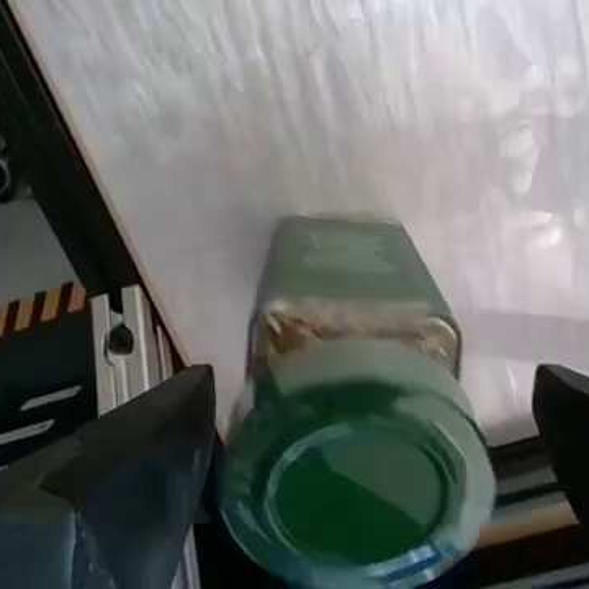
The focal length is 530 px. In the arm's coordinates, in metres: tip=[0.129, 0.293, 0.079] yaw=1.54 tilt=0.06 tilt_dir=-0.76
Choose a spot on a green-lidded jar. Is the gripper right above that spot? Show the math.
Green-lidded jar: pixel (355, 427)
Where the gripper would land: (374, 387)
Gap right in the picture ≈ -0.004 m
Gap up in the picture ≈ 0.010 m, after correcting for the viewing angle (in raw pixels, the point is below the landing spot)
Picture right, in the arm's axes = (cos(yaw), sin(yaw)) = (cos(1.54), sin(1.54)) = (0.031, 1.000)
Picture up, in the arm's axes = (-sin(yaw), cos(yaw)) = (-1.000, 0.031)
Move = gap right × picture right + gap up × picture up = -0.004 × (0.031, 1.000) + 0.010 × (-1.000, 0.031) = (-0.010, -0.004) m
Goal = tip + move = (0.129, 0.293) + (-0.010, -0.004) = (0.119, 0.289) m
Distance to move = √((-0.010)² + (-0.004)²) = 0.011 m
Lined up (within 0.02 m)? 0.011 < 0.02, so yes
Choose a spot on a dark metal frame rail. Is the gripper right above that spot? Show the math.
Dark metal frame rail: pixel (44, 164)
Where the gripper would land: (374, 387)
Gap right in the picture ≈ -0.106 m
Gap up in the picture ≈ 0.032 m
Picture right, in the arm's axes = (cos(yaw), sin(yaw)) = (cos(1.54), sin(1.54)) = (0.031, 1.000)
Picture up, in the arm's axes = (-sin(yaw), cos(yaw)) = (-1.000, 0.031)
Move = gap right × picture right + gap up × picture up = -0.106 × (0.031, 1.000) + 0.032 × (-1.000, 0.031) = (-0.035, -0.105) m
Goal = tip + move = (0.129, 0.293) + (-0.035, -0.105) = (0.094, 0.188) m
Distance to move = √((-0.035)² + (-0.105)²) = 0.111 m
Lined up (within 0.02 m)? 0.111 ≥ 0.02, so no
